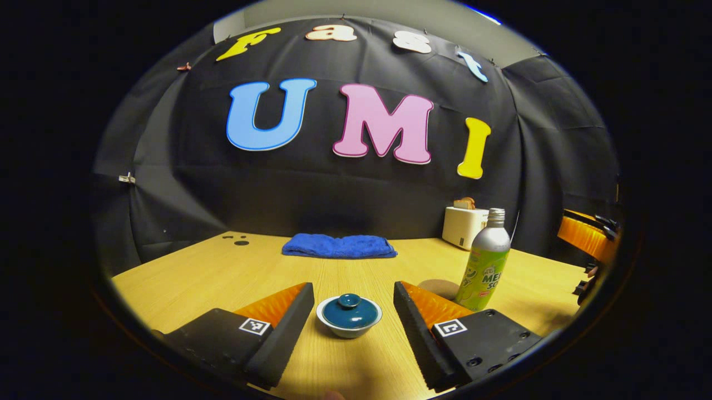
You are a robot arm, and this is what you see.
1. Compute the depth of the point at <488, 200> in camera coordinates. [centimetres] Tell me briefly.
About 73.4 centimetres from the camera.
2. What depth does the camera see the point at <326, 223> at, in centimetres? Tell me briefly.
Somewhere near 65.9 centimetres.
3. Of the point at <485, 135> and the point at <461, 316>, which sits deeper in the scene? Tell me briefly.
Farther: the point at <485, 135>
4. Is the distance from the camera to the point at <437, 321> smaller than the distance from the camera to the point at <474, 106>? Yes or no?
Yes
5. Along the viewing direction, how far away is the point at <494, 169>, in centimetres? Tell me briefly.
Estimated at 69.7 centimetres.
